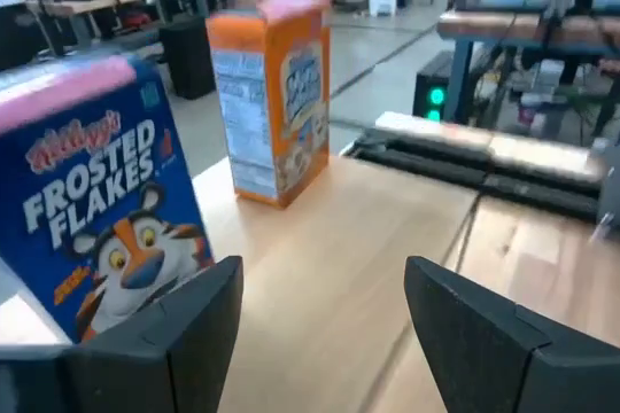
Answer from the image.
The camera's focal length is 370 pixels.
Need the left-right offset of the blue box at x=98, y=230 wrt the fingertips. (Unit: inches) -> 3.2 inches to the left
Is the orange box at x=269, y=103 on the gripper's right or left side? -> left
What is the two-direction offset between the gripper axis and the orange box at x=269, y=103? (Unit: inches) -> 1.0 inches to the left; 1.6 inches up
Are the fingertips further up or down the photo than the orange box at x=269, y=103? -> down
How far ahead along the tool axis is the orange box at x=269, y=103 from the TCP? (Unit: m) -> 0.121 metres
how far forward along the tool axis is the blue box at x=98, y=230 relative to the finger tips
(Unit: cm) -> 2.5 centimetres
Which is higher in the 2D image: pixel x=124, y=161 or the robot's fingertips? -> pixel x=124, y=161
